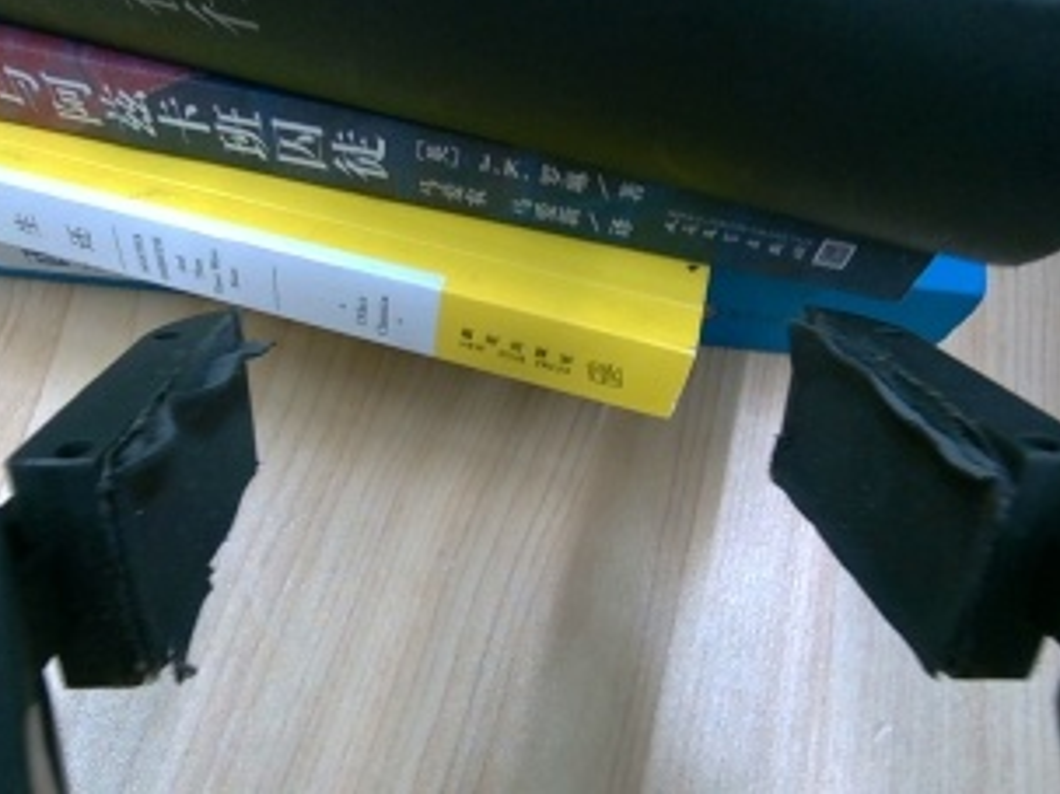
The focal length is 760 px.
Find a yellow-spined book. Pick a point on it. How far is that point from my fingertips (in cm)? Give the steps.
Where the fingertips would meet: pixel (535, 388), depth ≈ 11.2 cm
Yellow-spined book: pixel (554, 313), depth ≈ 11.3 cm
Forward = object depth − fingertip depth = 11.3 − 11.2 = 0.1 cm
Right of the fingertips ≈ 0.3 cm
Down from the fingertips ≈ -1.1 cm
Distance = √(forward² + right² + down²) = √(0.1² + 0.3² + (-1.1)²) = 1.1 cm
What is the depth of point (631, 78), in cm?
9.1
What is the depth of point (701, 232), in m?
0.115
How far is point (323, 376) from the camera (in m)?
0.162
